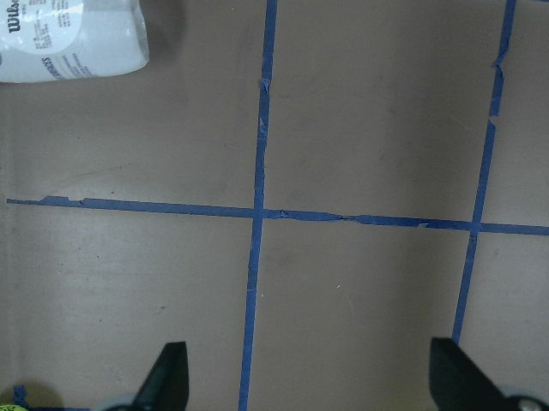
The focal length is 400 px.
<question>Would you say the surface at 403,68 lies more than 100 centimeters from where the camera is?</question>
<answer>no</answer>
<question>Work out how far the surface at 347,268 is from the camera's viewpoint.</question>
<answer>43.3 centimeters</answer>
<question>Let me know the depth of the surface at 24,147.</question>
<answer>38.6 centimeters</answer>
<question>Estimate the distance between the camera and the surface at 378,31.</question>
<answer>38.9 centimeters</answer>
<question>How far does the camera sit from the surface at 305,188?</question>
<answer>41.3 centimeters</answer>
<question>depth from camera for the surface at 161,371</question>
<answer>12.2 centimeters</answer>
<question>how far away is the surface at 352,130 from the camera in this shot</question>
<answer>40.5 centimeters</answer>
